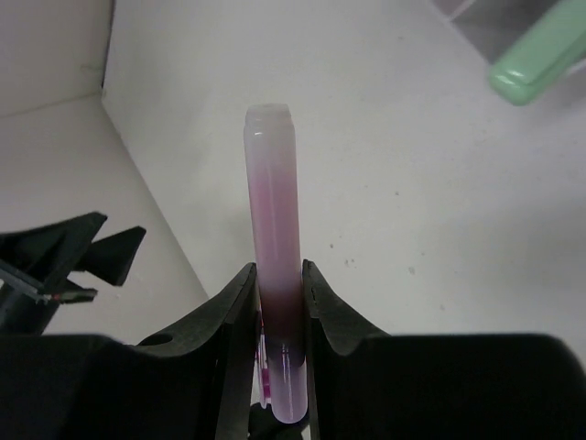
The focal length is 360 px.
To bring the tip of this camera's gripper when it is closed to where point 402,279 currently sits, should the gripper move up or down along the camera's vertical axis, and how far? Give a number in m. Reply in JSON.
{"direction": "down", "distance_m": 0.040}

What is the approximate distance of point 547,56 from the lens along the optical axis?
0.15 m

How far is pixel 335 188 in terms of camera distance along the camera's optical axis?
15.50 inches

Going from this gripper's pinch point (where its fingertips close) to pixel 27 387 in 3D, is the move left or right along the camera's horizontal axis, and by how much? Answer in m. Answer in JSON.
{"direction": "left", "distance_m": 0.018}

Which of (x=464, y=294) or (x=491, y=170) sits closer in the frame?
(x=491, y=170)

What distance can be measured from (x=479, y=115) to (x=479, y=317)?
183mm

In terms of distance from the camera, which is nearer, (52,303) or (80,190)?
(52,303)

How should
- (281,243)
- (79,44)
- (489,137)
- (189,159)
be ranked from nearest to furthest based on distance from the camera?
(281,243)
(489,137)
(189,159)
(79,44)

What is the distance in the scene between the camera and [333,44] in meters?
0.32

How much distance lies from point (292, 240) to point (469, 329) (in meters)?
0.30

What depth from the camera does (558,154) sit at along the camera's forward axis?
0.23 meters

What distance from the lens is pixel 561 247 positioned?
0.830ft

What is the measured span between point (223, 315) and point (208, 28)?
0.44 m

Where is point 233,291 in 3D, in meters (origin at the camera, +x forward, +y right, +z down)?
(0.107, -0.018, 0.020)

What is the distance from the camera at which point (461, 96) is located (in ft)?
0.85

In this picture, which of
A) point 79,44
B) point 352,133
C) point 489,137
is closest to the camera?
point 489,137

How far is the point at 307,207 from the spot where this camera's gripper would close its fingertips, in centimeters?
29.9

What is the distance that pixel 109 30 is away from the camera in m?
0.66

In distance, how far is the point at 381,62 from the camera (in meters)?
0.29

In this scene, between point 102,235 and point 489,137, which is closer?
point 489,137

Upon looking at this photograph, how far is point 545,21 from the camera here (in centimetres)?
14.9

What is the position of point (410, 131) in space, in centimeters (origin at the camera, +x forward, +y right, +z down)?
(30.0, 9.6, -7.6)

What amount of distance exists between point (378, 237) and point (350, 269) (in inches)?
2.81

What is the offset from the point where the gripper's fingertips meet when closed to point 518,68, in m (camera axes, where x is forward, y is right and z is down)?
(0.001, 0.099, -0.084)

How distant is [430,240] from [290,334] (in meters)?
0.24

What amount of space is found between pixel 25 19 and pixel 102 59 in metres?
0.19

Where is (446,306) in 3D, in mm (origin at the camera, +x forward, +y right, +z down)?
(352, 148, 82)
